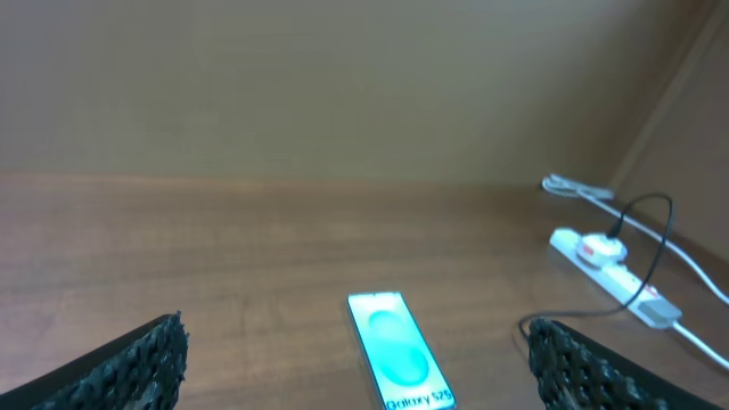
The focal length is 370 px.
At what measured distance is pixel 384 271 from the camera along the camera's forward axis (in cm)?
49.7

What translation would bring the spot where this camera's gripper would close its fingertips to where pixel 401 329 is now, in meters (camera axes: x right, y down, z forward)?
(0.040, 0.100, 0.304)

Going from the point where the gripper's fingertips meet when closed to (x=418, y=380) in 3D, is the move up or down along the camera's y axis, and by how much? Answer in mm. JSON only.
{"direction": "down", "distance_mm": 132}

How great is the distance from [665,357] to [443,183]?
1.521ft

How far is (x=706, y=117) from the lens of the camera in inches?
30.48

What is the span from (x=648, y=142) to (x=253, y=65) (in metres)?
0.93

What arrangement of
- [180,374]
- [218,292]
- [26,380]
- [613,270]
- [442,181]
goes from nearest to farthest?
[180,374]
[26,380]
[218,292]
[613,270]
[442,181]

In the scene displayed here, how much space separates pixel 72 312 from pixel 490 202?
0.69m

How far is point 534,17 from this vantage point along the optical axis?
2.191 feet

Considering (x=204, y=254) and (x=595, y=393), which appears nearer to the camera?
(x=595, y=393)

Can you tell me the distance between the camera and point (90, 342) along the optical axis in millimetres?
323

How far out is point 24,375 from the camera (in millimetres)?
289

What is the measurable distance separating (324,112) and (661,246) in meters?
0.69

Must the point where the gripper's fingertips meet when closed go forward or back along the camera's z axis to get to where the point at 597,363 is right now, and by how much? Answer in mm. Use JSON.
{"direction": "back", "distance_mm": 24}

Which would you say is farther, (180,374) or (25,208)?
(25,208)

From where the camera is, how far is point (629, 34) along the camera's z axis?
0.77m

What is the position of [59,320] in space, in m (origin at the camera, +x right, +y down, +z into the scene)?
(-0.280, 0.105, 0.334)

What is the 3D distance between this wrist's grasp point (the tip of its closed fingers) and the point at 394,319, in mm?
331

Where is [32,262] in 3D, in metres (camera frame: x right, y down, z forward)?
(-0.352, 0.060, 0.386)

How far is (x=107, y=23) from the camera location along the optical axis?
0.46 m

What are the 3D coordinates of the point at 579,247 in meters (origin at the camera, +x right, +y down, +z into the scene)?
(0.352, 0.069, 0.603)

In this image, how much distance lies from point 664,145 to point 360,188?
0.74 meters

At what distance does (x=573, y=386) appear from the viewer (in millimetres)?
80

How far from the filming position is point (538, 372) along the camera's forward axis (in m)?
0.10

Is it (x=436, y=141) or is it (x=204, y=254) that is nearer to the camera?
(x=204, y=254)

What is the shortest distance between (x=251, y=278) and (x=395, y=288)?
178 mm

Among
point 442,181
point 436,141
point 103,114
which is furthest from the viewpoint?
point 442,181
